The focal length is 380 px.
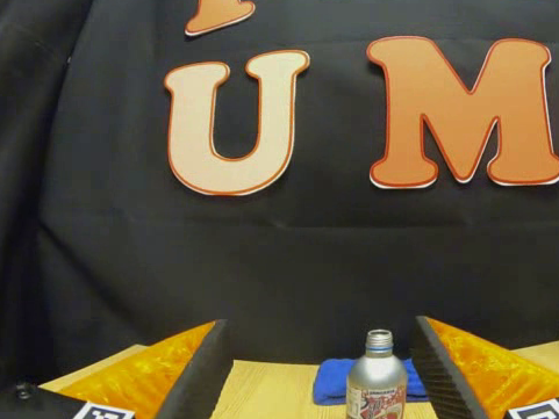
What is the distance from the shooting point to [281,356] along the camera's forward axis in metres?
0.66

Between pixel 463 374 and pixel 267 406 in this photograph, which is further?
pixel 267 406

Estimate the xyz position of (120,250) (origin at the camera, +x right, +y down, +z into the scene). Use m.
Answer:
(-0.320, 0.099, 0.698)

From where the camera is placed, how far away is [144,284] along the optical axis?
2.272 ft

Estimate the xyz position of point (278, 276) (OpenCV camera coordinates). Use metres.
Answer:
(-0.003, 0.136, 0.647)

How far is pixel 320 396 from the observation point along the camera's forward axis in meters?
0.49

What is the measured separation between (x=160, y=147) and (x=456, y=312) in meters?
0.66

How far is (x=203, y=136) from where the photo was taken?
2.211 feet

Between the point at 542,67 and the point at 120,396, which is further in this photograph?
the point at 542,67

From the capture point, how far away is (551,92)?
53.6 centimetres

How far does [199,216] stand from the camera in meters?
0.67

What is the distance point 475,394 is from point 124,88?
2.753 feet

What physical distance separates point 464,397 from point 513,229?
608mm

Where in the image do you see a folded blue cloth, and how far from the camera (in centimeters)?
[331,380], 52.5 centimeters

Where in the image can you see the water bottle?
(375,395)

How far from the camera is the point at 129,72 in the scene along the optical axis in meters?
0.73

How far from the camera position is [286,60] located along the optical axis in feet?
2.10

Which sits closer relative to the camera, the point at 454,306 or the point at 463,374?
the point at 463,374

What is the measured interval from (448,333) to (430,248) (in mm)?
510
